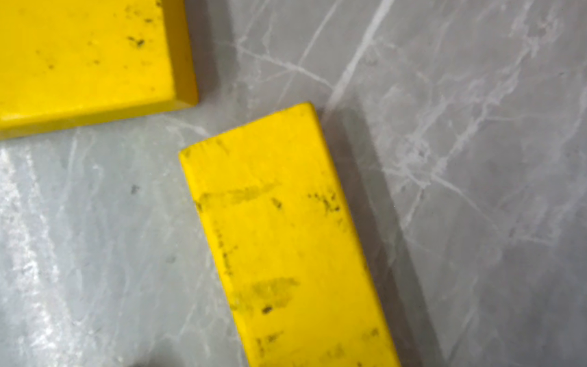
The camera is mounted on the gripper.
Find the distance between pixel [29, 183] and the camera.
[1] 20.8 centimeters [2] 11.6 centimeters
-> 2
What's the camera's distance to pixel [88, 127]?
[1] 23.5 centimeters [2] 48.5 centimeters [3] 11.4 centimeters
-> 3
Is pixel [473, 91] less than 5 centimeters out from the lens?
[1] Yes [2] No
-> 2
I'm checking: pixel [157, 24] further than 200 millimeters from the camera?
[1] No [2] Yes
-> 1
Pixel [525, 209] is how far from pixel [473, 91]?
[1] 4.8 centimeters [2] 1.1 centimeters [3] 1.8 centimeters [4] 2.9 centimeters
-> 4
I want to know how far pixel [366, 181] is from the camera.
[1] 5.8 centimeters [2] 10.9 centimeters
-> 2
